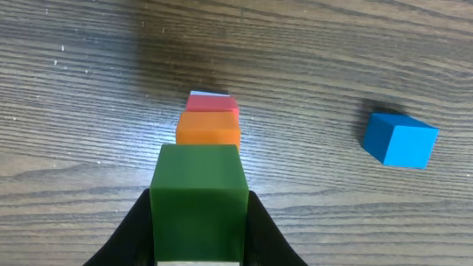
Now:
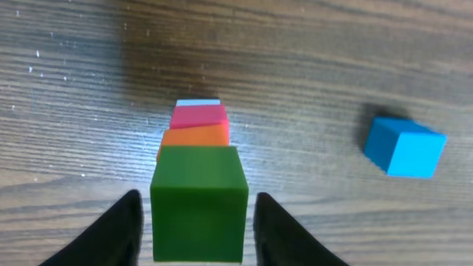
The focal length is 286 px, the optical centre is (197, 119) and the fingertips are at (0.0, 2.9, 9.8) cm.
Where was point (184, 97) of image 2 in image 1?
[196, 90]
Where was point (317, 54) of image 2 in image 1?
[319, 52]
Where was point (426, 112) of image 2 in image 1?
[420, 108]
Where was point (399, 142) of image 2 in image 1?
[393, 135]
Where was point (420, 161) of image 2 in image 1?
[414, 152]
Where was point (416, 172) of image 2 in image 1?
[410, 164]
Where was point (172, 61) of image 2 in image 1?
[185, 57]
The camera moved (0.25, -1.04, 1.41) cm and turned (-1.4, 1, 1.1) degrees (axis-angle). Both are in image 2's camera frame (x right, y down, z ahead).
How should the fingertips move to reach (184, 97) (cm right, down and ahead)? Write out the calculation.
In image 1: (196, 90)
Lens distortion: small
Without the rotation = (196, 90) rotated by (1.4, -1, -1.1) degrees = (190, 83)
Disparity in y = 83 - 97 = -14 px
Pixels from centre = 83 - 119 = -36 px
Depth = (focal length * move down - pixels from centre * move ahead) / disparity = (286 * (-1.04) - (-36) * 1.41) / (-14) = (-297.44 - (-50.76)) / (-14) = -246.68 / (-14) = 17.6 cm
Right of the camera = (x - centre x) * depth / focal length = (184 - 197) * 17.6 / 286 = -0.8 cm
Down from the camera = (y - centre y) * depth / focal length = (97 - 119) * 17.6 / 286 = -1.4 cm
Offset = (right, down, depth) - fingertips = (-0.8, -1.4, 17.6) - (0.0, 2.9, 9.8) = (-0.8, -4.3, 7.8) cm
Between the fingers? no
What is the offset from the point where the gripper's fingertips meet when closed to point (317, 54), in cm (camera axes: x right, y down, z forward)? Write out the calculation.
In image 1: (319, 52)
Lens distortion: small
Without the rotation = (319, 52) rotated by (1.4, -1, -1.1) degrees = (312, 43)
Disparity in y = 43 - 54 = -11 px
Pixels from centre = 43 - 119 = -76 px
Depth = (focal length * move down - pixels from centre * move ahead) / disparity = (286 * (-1.04) - (-76) * 1.41) / (-11) = (-297.44 - (-107.16)) / (-11) = -190.28 / (-11) = 17.3 cm
Right of the camera = (x - centre x) * depth / focal length = (317 - 197) * 17.3 / 286 = 7.3 cm
Down from the camera = (y - centre y) * depth / focal length = (54 - 119) * 17.3 / 286 = -3.9 cm
Offset = (right, down, depth) - fingertips = (7.3, -3.9, 17.3) - (0.0, 2.9, 9.8) = (7.3, -6.8, 7.5) cm
Between the fingers? no
